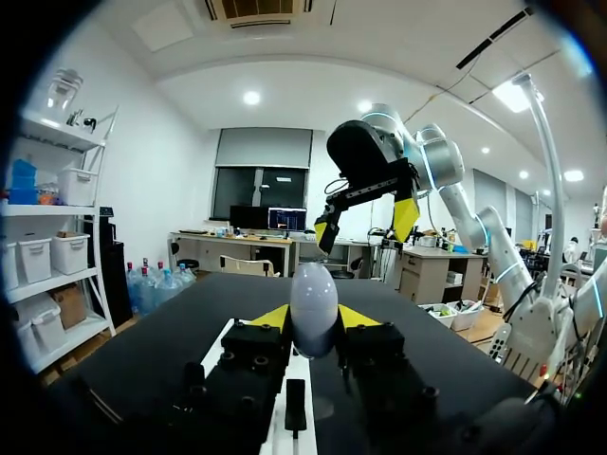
Give me the range from the camera to pixel (167,277). Round it. Tell me briefly.
Answer: I'd estimate 134 centimeters.
What distance is there between pixel (286,248) and pixel (338,97)? Round it. Tell me briefly.
Answer: Estimated: 191 centimeters.
Range to pixel (166,100)? Round it. Tell me briefly.
Answer: About 154 centimeters from the camera.
Who's closer to the camera, pixel (338,97) or pixel (257,279)? Tell me briefly.
Answer: Looks like pixel (257,279).
